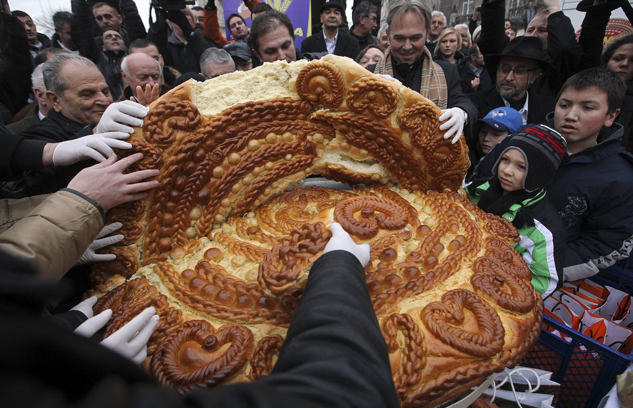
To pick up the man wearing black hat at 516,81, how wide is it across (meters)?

Approximately 0.5 metres.

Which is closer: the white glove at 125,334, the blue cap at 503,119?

The white glove is nearer the lens.

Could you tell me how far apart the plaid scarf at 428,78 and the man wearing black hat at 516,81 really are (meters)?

The distance is about 0.6 metres.

